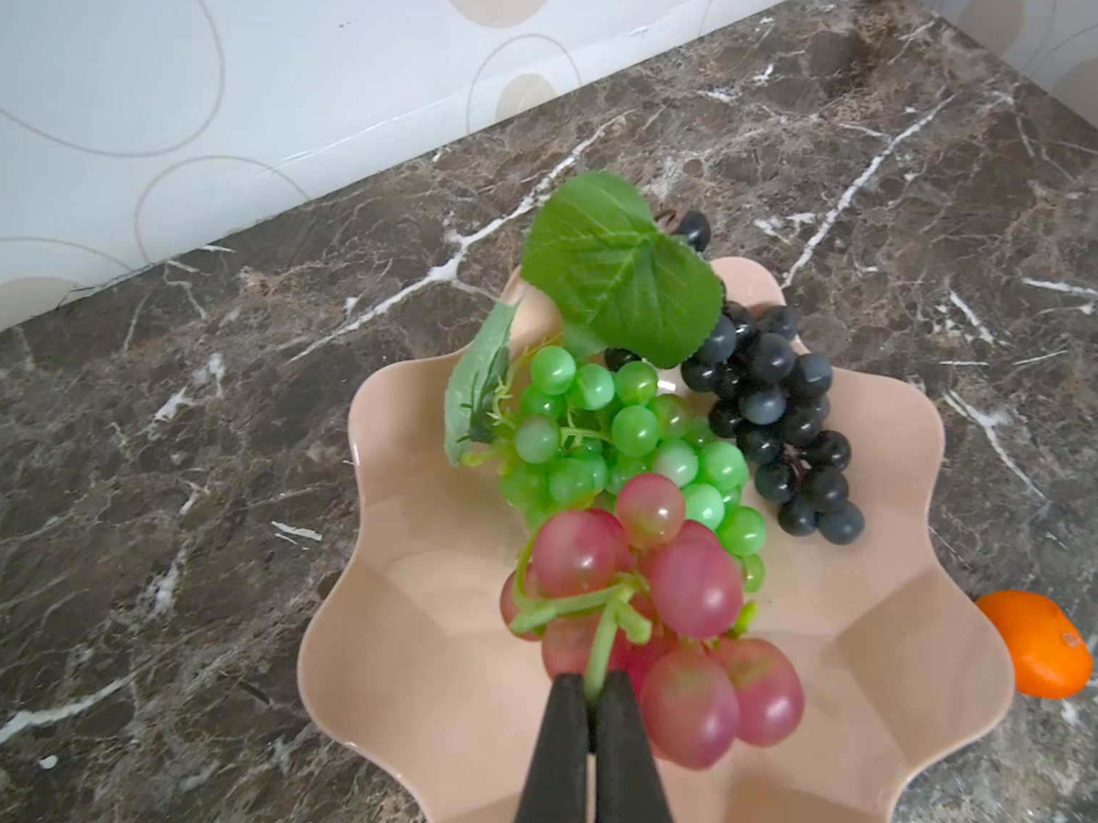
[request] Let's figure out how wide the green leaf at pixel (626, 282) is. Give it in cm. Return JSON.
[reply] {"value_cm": 7.3}
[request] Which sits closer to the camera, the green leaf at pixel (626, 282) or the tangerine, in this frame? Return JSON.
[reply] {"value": "green leaf"}
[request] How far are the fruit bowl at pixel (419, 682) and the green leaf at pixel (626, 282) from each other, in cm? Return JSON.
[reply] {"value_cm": 15.9}
